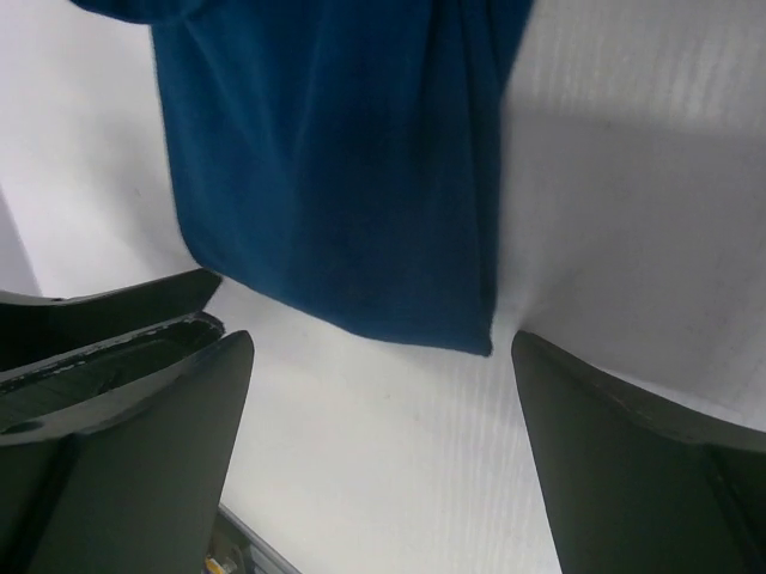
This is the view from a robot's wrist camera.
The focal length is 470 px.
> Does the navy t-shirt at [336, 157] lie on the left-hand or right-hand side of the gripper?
Left.
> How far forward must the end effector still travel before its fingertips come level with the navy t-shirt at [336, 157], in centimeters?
Roughly 4.3cm.
